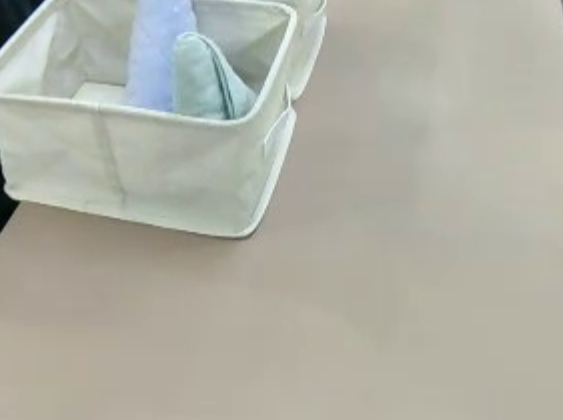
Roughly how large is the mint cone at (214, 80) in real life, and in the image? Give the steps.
True size ≈ 6.7 cm
Edge pixels: (214, 43), (214, 119)
Apparent size = 119 - 43 = 76 px
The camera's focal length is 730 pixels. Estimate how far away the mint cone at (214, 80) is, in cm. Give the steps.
Depth = focal length · true size / apparent size = 730 · 6.7 / 76 = 64.4 cm
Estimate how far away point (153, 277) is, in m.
0.678
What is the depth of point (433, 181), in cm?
75.2
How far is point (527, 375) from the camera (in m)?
0.597
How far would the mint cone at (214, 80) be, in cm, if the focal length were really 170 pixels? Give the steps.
Depth = focal length · true size / apparent size = 170 · 6.7 / 76 = 15.0 cm
